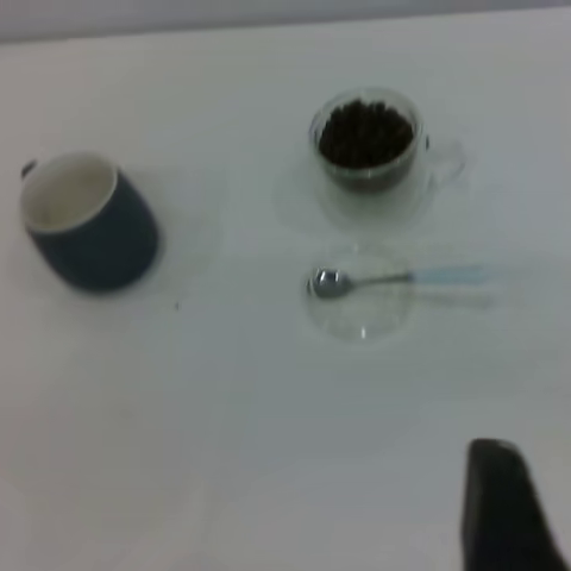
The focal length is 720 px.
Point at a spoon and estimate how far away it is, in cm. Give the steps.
Position in the image: (327, 284)
Opposite edges: (307, 284), (484, 281)
Span in the image = sqrt((484 - 307)^2 + (284 - 281)^2) = 177 px
Actual span: about 13.7 cm
Depth = focal length * actual span / span in the image = 720 * 13.7 / 177 = 55.7 cm
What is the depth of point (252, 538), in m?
0.482
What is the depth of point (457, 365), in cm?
52.1
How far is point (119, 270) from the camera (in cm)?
58.3
